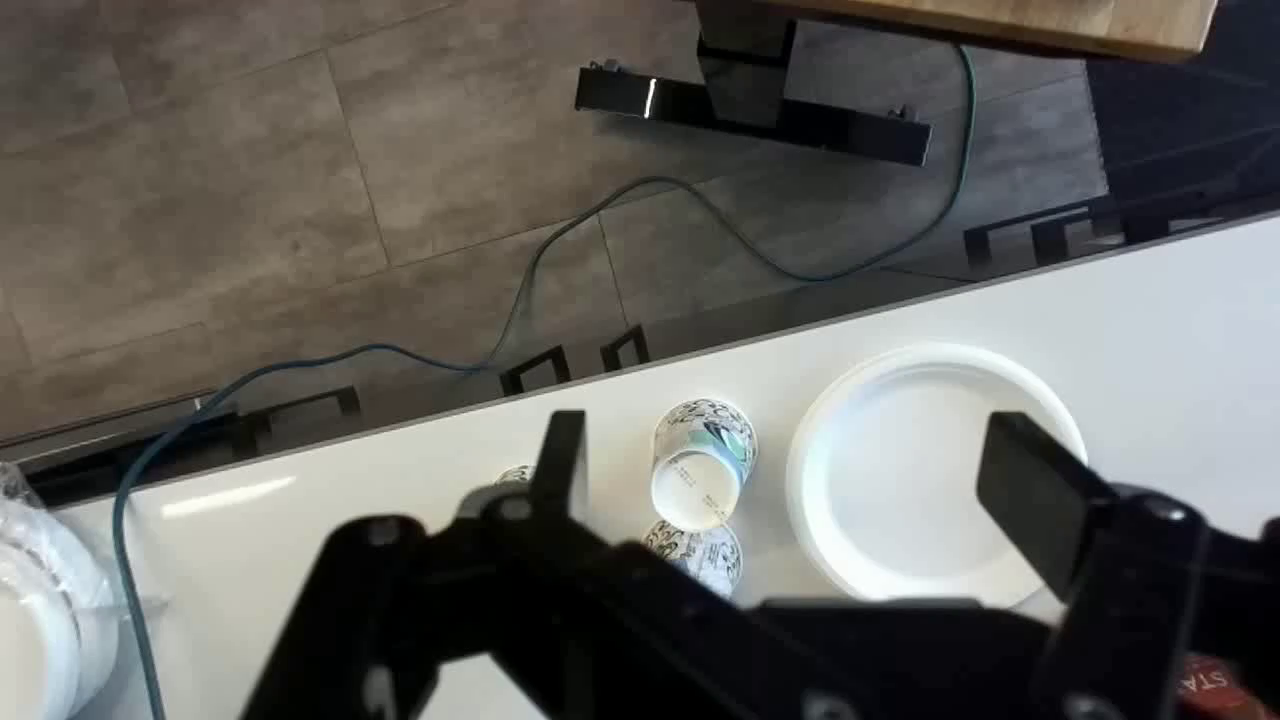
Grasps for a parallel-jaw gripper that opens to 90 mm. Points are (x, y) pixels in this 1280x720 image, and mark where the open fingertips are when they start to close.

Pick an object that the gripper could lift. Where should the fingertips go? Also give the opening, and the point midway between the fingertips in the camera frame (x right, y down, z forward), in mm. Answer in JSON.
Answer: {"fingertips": [[645, 455], [753, 487]], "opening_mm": 81, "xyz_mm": [40, 79, 532]}

